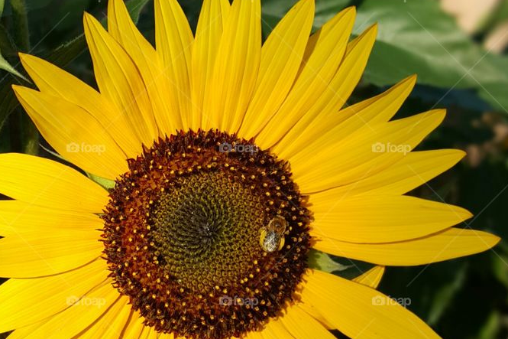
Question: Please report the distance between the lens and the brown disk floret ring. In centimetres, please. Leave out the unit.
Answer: 49.4

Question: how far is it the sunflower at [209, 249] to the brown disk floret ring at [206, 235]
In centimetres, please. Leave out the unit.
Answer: 0.5

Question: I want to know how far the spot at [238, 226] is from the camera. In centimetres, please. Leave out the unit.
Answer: 49.9

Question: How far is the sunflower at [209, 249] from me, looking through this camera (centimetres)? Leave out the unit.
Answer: 49.1

